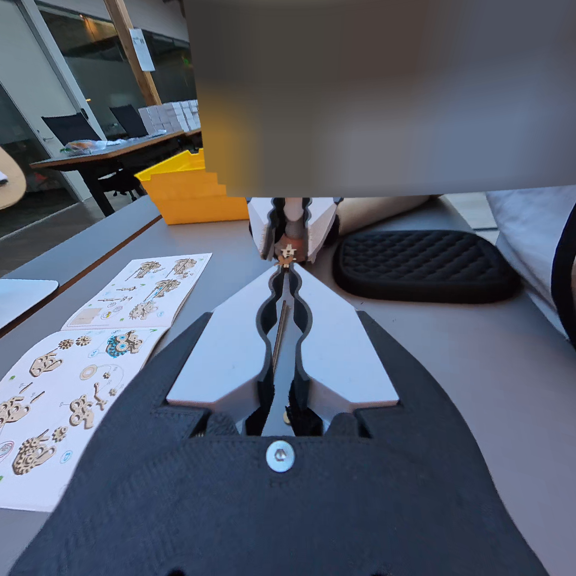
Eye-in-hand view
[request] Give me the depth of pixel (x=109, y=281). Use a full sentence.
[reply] Pixel (x=109, y=281) sits 36.3 centimeters from the camera.
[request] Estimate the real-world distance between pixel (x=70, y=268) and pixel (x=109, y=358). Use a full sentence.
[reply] The estimated distance from pixel (x=109, y=358) to pixel (x=70, y=268) is 28.0 centimeters.
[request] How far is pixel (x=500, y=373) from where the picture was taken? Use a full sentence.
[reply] Pixel (x=500, y=373) has a depth from the camera of 18.3 centimeters.
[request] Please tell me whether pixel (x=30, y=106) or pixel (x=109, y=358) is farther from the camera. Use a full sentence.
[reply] Between pixel (x=30, y=106) and pixel (x=109, y=358), the more distant from the lens is pixel (x=30, y=106).
